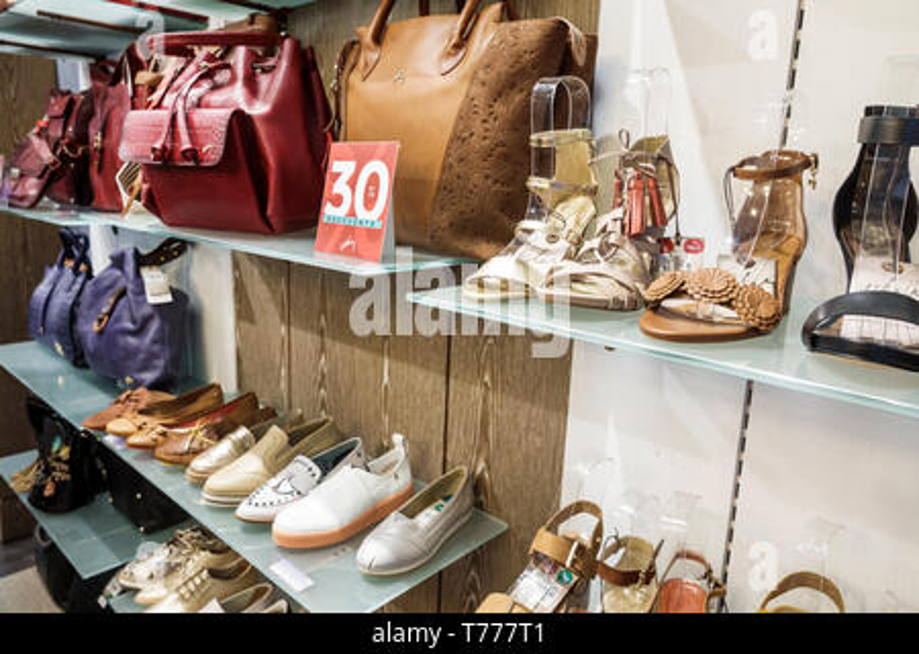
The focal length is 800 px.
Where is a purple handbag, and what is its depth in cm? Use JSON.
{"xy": [133, 321], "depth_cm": 155.0}
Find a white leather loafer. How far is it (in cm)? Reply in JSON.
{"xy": [348, 501], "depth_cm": 111.7}
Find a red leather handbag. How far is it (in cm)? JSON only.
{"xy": [233, 133], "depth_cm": 108.6}
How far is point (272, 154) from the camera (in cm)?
110.0
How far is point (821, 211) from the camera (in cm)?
83.5
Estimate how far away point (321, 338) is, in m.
1.39
